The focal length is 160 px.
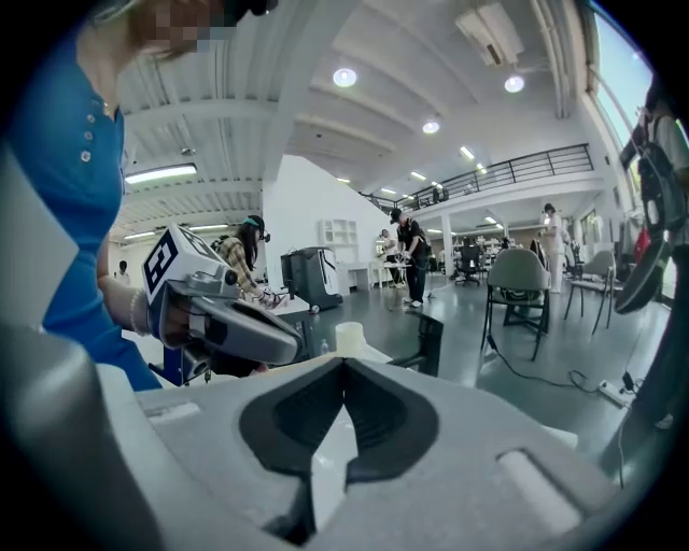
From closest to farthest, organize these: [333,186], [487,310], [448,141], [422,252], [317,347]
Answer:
[487,310] < [317,347] < [422,252] < [333,186] < [448,141]

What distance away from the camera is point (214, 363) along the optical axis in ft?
0.410

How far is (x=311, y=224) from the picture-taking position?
146.23 inches

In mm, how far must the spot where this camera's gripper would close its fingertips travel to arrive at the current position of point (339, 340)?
395

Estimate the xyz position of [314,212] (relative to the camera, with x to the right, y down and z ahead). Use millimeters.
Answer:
(-764, -1574, 3752)

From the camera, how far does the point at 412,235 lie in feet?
7.606

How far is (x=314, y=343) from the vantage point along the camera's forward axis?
1.570 metres

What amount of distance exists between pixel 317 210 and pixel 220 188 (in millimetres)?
2179

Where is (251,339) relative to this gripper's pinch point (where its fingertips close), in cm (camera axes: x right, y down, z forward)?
(-6.9, -0.3, 0.8)

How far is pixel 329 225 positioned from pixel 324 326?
2626mm

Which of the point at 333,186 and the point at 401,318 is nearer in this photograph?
the point at 401,318

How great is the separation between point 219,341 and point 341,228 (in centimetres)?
415.0

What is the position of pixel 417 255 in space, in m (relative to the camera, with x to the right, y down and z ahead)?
(1.072, -0.327, 2.332)

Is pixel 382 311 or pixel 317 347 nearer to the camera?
pixel 317 347

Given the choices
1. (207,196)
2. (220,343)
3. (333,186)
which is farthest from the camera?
(333,186)

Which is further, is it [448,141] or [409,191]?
[409,191]

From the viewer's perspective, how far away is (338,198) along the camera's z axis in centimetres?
411.2

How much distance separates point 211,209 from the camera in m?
3.428

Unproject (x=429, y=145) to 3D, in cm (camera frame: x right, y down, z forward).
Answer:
(337.7, -537.9, 513.2)

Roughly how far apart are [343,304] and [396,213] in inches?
72.60

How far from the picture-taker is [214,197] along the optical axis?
2869 mm

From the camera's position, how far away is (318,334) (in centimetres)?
179.9

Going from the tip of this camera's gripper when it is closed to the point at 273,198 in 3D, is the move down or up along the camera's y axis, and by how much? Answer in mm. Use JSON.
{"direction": "up", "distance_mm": 1475}

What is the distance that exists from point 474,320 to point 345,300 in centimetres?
230.2

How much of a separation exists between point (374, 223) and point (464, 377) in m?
4.555

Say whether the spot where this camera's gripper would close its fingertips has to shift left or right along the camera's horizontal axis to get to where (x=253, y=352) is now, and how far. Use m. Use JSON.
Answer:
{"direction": "left", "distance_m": 0.068}

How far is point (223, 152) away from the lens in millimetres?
1683
